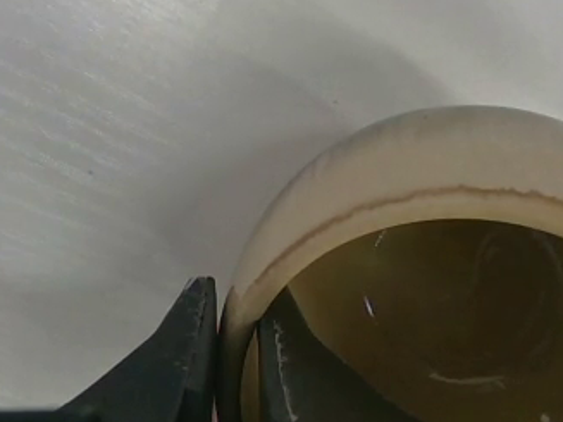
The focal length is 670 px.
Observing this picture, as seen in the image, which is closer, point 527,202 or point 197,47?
point 527,202

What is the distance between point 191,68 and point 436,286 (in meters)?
0.080

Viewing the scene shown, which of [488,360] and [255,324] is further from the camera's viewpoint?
[488,360]

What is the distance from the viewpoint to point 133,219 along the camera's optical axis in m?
0.168

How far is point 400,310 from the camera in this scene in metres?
0.166

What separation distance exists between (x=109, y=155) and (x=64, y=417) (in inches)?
5.06

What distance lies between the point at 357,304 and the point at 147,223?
0.056m

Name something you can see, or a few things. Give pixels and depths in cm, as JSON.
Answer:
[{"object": "mug", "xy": [501, 281], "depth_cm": 16.3}]

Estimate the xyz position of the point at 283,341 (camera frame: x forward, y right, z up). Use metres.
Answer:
(0.105, 0.000, -0.020)

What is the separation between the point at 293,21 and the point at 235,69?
0.067ft

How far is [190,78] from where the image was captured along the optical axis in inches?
6.56

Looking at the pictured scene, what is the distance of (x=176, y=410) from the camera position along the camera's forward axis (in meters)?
0.078

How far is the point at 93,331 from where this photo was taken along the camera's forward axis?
0.557 ft

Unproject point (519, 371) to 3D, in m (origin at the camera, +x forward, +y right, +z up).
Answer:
(0.159, 0.055, -0.037)

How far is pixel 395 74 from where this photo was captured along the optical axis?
19.1 cm

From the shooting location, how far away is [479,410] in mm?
158

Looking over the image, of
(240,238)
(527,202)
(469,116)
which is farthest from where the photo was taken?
(240,238)

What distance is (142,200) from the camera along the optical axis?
0.551 ft
